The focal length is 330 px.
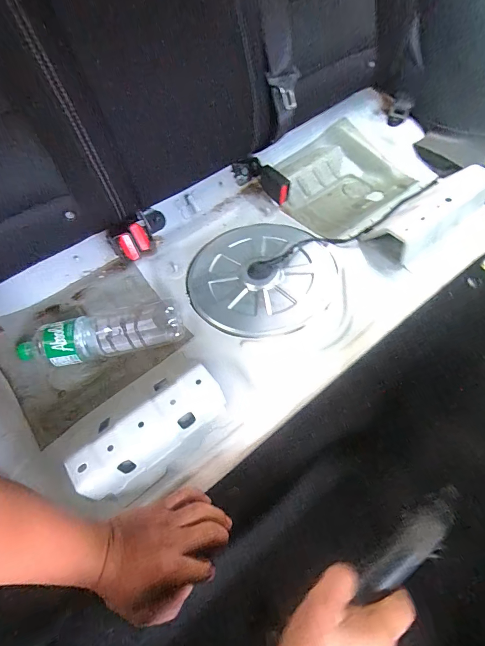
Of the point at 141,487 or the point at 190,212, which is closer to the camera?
the point at 141,487

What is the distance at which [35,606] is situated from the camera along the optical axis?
446 millimetres

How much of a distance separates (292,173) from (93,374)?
61.5 centimetres

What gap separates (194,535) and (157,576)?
0.171ft

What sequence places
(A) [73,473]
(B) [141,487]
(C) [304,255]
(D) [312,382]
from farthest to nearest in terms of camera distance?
(C) [304,255] > (D) [312,382] > (B) [141,487] > (A) [73,473]

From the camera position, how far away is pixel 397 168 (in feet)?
2.780

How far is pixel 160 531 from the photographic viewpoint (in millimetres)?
382

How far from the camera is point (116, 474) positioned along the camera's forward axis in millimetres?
422

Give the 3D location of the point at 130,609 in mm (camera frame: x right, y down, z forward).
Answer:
(-118, 300, 350)

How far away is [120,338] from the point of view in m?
0.537

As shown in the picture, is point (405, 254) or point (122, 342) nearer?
point (122, 342)

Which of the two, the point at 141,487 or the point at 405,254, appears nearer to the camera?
the point at 141,487

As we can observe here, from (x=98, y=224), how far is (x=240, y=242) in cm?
26.4

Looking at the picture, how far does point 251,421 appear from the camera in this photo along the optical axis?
48.3 cm

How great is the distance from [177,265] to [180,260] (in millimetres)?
15

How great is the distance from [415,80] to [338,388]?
0.779 m

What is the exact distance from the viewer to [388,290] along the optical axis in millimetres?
592

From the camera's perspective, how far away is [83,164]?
0.506 meters

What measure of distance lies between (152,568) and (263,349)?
313 mm

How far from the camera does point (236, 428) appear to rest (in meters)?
0.479

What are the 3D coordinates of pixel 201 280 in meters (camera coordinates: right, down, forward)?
(-0.076, -0.080, 0.628)

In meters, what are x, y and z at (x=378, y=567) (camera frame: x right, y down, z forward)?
(0.131, 0.236, 0.323)

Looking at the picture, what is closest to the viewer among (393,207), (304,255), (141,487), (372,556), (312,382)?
(372,556)
